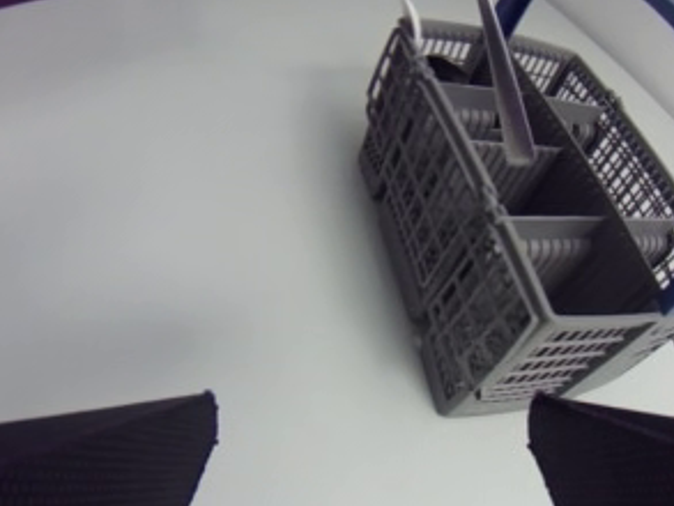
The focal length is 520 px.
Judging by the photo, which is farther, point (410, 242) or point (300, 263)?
point (300, 263)

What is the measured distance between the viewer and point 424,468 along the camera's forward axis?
0.845 feet

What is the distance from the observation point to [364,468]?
0.252 m

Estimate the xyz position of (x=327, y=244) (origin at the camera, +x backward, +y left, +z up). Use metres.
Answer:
(-0.335, 0.006, 0.005)

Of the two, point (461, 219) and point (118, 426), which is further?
point (461, 219)

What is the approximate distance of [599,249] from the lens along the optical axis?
0.802 ft

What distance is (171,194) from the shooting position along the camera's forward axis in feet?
1.095

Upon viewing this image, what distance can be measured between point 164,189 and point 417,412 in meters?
0.214

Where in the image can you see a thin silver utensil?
(486, 24)

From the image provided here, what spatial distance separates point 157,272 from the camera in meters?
0.297

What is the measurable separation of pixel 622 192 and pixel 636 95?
1.339 ft

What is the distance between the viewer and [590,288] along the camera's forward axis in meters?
0.250

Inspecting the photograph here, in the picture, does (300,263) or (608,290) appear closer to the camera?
(608,290)

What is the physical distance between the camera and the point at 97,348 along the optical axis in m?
0.260

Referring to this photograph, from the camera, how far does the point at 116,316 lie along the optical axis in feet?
0.900

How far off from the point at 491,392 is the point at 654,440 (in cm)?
19.1

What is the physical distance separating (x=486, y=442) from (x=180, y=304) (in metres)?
0.190

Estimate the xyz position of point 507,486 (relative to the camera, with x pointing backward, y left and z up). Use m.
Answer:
(-0.258, -0.092, -0.129)
